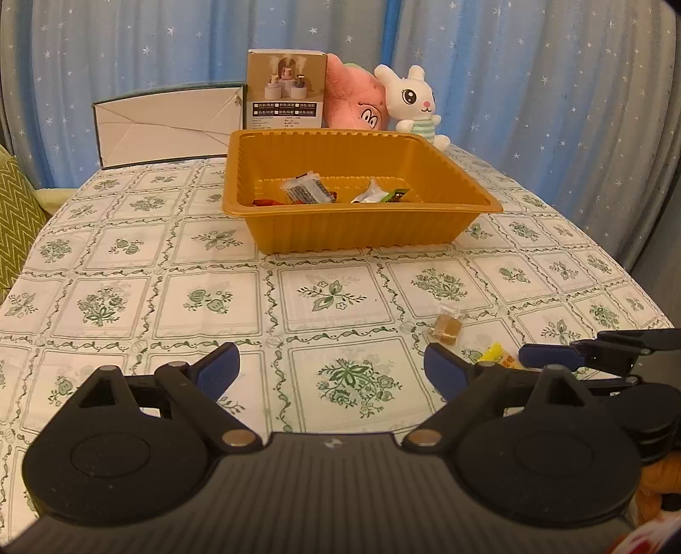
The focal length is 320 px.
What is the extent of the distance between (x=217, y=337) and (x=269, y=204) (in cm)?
14.7

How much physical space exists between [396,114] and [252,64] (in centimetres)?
27.0

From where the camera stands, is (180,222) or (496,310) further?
(180,222)

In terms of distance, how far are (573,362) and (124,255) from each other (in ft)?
1.284

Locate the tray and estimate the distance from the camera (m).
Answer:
(362, 230), 0.291 m

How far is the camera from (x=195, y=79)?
69.5 cm

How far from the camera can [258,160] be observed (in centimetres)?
39.5

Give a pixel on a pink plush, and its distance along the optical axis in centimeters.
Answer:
(358,107), 52.3 centimeters

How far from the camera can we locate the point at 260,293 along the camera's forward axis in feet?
0.835

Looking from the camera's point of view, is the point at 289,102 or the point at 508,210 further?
the point at 289,102

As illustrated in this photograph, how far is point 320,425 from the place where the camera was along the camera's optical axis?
171mm

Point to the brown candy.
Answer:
(445, 328)

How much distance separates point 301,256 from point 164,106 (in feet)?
1.220

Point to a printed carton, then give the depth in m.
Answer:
(287, 96), 0.478 m

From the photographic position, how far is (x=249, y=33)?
635 mm

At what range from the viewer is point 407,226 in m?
0.298

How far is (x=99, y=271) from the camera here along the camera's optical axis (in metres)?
0.248

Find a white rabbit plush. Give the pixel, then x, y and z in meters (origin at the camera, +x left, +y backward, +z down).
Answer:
(415, 105), at (-0.150, -0.508, -0.297)

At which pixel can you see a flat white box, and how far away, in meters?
[170, 128], 0.440 meters

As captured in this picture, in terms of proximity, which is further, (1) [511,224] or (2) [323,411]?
(1) [511,224]

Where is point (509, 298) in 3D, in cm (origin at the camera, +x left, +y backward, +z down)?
(-17.2, -27.4, 2.9)

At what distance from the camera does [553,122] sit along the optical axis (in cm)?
70.4

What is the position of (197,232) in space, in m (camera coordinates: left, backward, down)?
(0.142, -0.313, -0.040)
